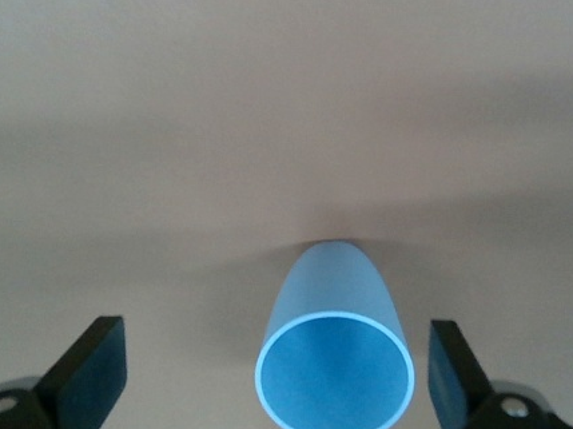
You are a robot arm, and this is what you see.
Measured against the claw, the matte tapered blue cup at (334, 365) lies right.
As shown by the wrist cam, the gripper reaches the matte tapered blue cup at (334, 365) in aim by moving down.
